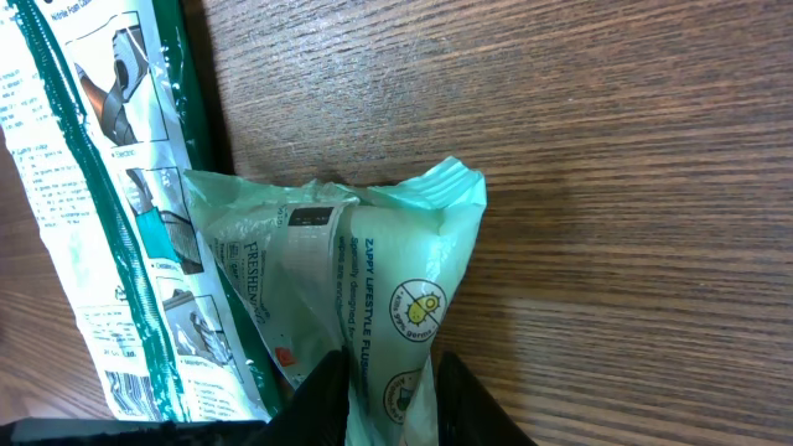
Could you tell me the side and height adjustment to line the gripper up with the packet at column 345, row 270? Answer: left by 10 millimeters / up by 27 millimeters
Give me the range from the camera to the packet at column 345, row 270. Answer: about 84 millimeters
